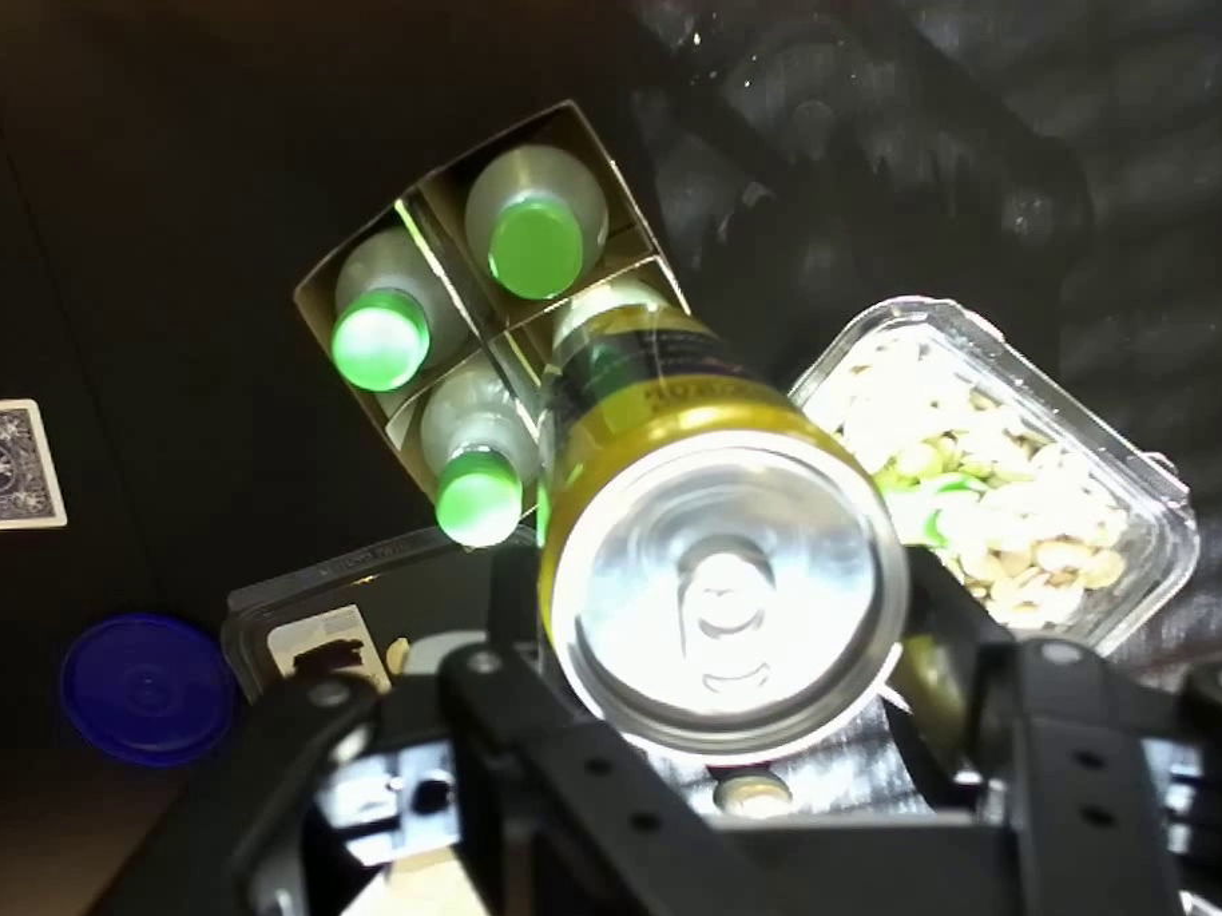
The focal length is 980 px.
Determine the distance from the can located at (723,583) to the blue lid located at (147,683). Roughly is fine. Approximately 44 cm
What gripper opening do I need for the blue lid located at (147,683)? Roughly is fine. Approximately 9 cm
